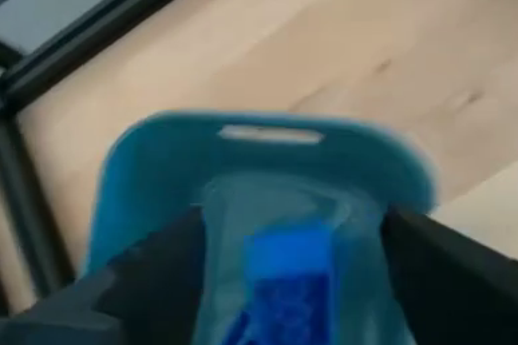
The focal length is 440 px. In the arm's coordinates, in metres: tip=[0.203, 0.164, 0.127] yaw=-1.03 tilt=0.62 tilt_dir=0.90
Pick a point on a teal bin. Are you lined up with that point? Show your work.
Teal bin: pixel (273, 171)
Where the gripper would land, going straight down: (337, 238)
Error right in the image ≈ -0.034 m
Error up in the image ≈ 0.037 m
Image right, in the arm's axes = (cos(yaw), sin(yaw)) = (cos(-1.03), sin(-1.03)) = (0.515, -0.857)
Image up, in the arm's axes = (-sin(yaw), cos(yaw)) = (0.857, 0.515)
Move = error right × image right + error up × image up = -0.034 × (0.515, -0.857) + 0.037 × (0.857, 0.515) = (0.014, 0.048) m
Target = tip + move = (0.203, 0.164) + (0.014, 0.048) = (0.217, 0.212) m
Length of the move = √(0.014² + 0.048²) = 0.050 m
Lined up (within 0.02 m)? 0.050 ≥ 0.02, so no
